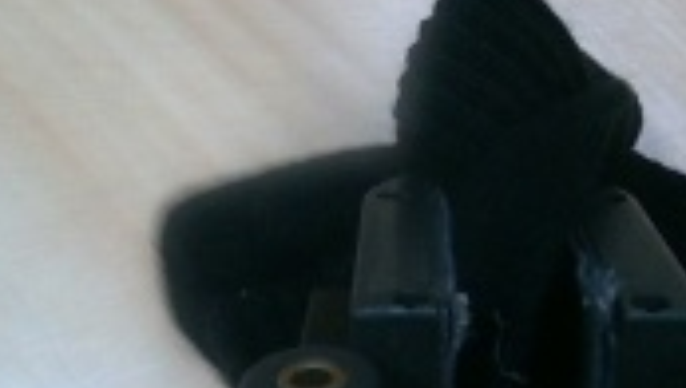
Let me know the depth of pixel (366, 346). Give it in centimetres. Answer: It's roughly 7.6 centimetres from the lens.
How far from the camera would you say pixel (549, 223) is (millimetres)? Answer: Approximately 79 millimetres.
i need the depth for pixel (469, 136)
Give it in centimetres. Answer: Somewhere near 8.8 centimetres.
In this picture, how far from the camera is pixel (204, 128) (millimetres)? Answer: I'd estimate 144 millimetres.
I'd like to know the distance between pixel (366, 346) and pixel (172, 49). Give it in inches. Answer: It comes to 3.5 inches.
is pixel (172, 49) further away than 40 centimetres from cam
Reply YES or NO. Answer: NO
